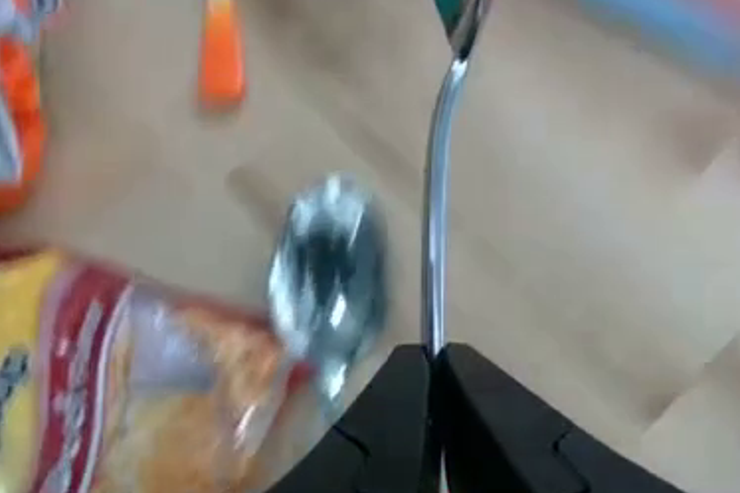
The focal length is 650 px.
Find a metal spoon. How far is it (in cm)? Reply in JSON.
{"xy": [329, 292], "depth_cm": 19.8}
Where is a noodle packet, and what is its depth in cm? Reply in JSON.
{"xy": [86, 387], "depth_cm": 17.2}
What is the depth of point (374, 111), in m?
0.229
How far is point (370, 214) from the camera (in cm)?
20.3
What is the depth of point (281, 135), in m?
0.228
